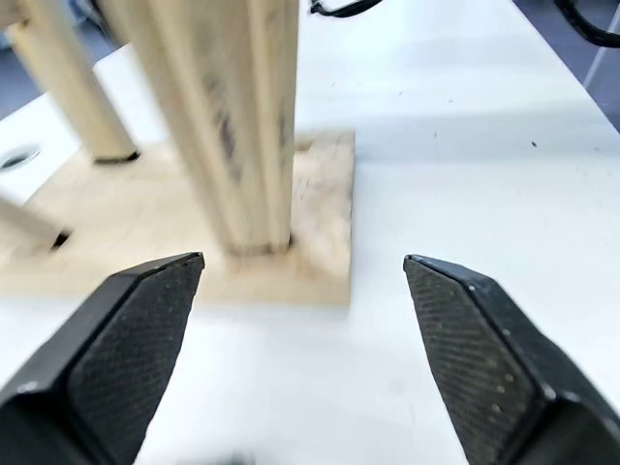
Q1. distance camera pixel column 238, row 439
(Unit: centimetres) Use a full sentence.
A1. Looking through the camera, pixel column 238, row 439 is about 11.6 cm away.

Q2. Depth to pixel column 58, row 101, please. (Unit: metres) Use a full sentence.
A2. The estimated depth of pixel column 58, row 101 from the camera is 0.219 m.

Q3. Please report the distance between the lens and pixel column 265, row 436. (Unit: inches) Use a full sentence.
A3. Along the camera's viewing axis, pixel column 265, row 436 is 4.6 in out.

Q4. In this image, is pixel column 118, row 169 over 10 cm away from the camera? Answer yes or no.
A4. Yes.

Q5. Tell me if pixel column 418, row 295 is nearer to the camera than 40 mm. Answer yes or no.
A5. No.

